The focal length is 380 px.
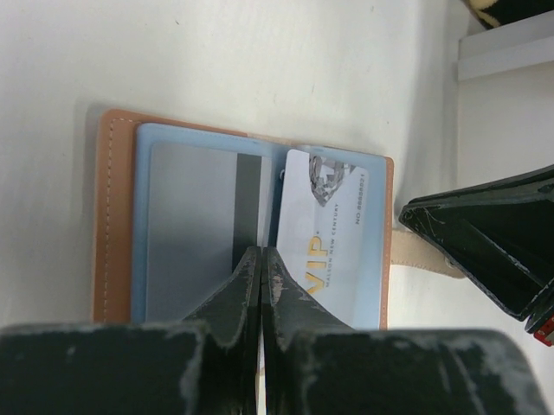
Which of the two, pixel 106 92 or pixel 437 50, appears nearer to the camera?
pixel 106 92

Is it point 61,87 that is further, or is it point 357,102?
point 357,102

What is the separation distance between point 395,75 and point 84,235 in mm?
190

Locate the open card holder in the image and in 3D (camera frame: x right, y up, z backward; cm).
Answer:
(115, 216), at (-5.2, -0.3, -11.8)

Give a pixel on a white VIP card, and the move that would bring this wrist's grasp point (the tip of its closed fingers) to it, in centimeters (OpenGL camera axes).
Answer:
[327, 233], offset (2.9, 0.7, -2.0)

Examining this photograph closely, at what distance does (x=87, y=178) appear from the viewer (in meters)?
0.12

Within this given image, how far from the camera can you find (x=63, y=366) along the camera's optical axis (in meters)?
0.03

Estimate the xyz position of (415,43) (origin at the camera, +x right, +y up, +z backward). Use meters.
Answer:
(0.087, 0.103, -0.237)

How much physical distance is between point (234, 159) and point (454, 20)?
8.76 inches

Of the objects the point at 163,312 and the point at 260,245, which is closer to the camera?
the point at 163,312

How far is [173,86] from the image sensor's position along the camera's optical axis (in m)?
0.13

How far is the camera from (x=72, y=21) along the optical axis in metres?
0.11

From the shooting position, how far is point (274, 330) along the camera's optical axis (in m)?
0.07

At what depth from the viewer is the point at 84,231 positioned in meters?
0.12

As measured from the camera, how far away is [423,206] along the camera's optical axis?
0.21 m

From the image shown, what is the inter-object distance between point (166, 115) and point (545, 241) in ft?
0.57

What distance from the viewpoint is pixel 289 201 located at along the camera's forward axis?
15.6 cm

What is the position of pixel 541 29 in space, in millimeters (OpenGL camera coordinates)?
(163, 110, -233)

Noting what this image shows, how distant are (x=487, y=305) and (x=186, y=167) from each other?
1.021ft
